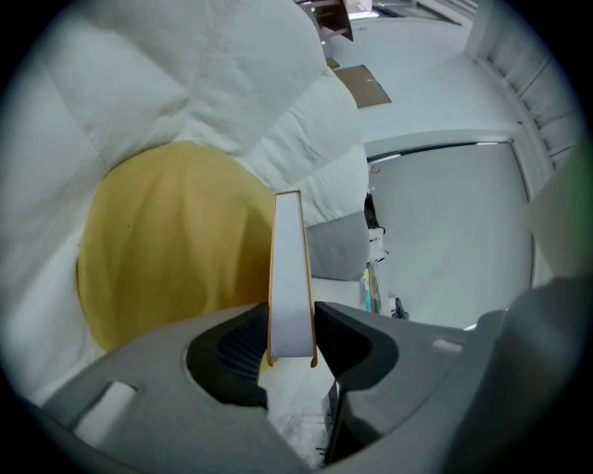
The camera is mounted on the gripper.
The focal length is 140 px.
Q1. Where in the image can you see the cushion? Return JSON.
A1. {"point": [166, 241]}

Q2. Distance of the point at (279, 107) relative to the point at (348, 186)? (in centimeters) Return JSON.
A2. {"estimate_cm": 29.8}

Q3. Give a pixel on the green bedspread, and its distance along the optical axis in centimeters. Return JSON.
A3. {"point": null, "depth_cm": null}

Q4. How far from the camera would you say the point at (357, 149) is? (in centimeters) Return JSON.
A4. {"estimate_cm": 38.9}

